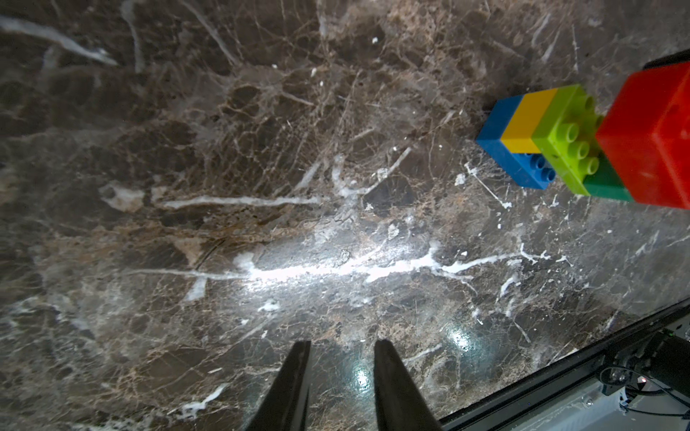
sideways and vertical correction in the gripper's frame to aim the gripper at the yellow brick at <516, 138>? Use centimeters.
It's 10.7 cm right and 6.1 cm up in the gripper's frame.
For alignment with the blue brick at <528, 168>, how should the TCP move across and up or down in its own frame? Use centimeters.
To line the gripper up with the blue brick at <528, 168> in its own frame, it should move 13.2 cm right and 3.9 cm up.
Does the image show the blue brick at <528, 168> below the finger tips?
No.
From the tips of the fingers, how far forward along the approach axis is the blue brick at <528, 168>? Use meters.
0.103 m.
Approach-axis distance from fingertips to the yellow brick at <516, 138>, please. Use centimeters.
Roughly 9.0 cm ahead of the tips.
